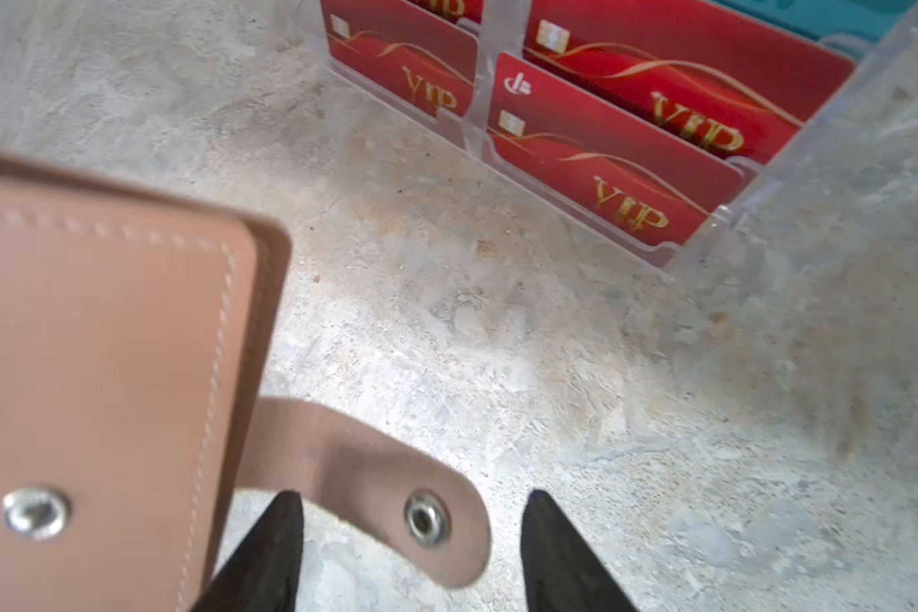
With a depth crop keeping only points farther than some threshold, which of the red card at [727, 80] or the metal snap at [36, 509] could be kept while the other is removed?
Answer: the red card
Imagine a barrier running down the right edge of the frame. Which would be nearer to it sideways, the metal snap at [36, 509] or the red card at [727, 80]?
Answer: the red card
Which side edge of the image is the tan card holder at [27, 320] not close to, left or right?
Answer: right
Which half of the photo could be discarded by mistake without losing the metal snap at [36, 509], left or right?
Answer: right
Considering only the red card at [727, 80] and the metal snap at [36, 509], is the metal snap at [36, 509] in the foreground or the background?
Answer: the foreground
If something struck the tan card holder at [27, 320] on its left as seen in the photo, would the tan card holder at [27, 320] move toward the middle or the edge of the frame?
Answer: the middle
